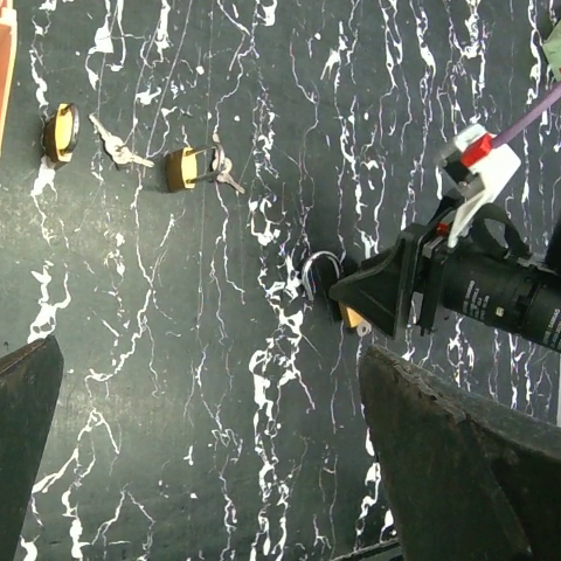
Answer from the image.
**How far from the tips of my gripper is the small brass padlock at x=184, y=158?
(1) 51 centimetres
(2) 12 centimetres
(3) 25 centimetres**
3

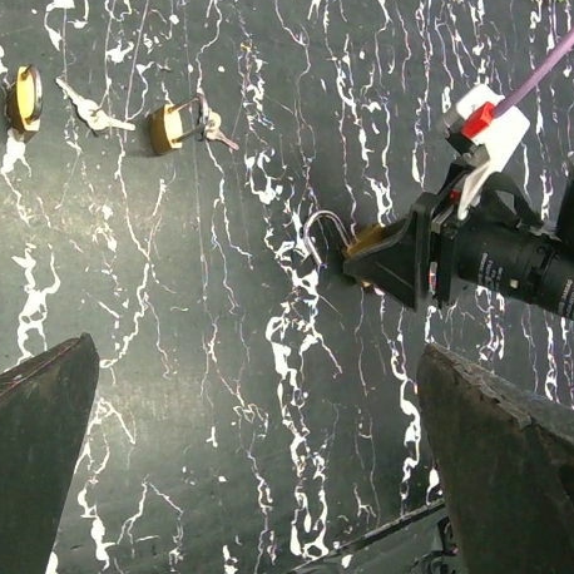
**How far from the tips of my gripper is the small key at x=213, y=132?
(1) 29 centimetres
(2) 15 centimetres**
1

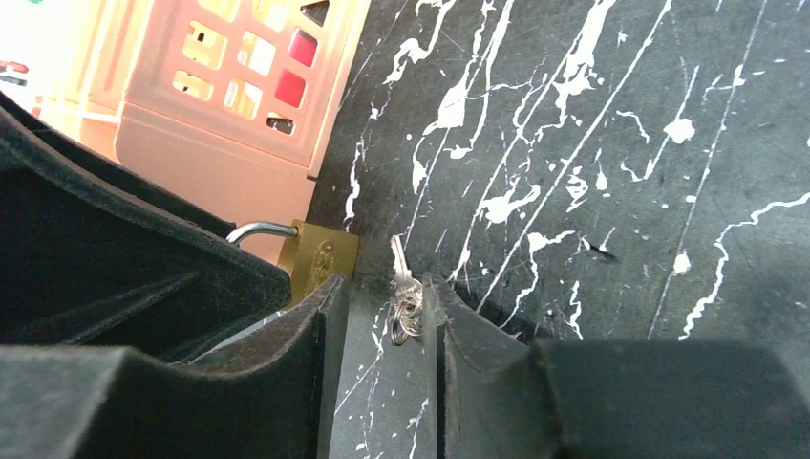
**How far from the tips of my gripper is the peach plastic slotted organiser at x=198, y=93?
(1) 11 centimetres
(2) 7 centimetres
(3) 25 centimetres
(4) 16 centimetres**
1

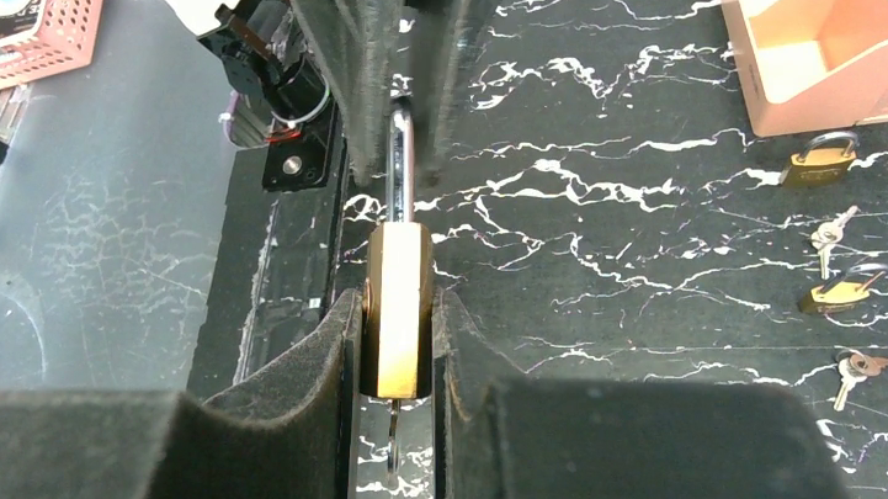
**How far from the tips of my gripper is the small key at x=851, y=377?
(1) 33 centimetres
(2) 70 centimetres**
1

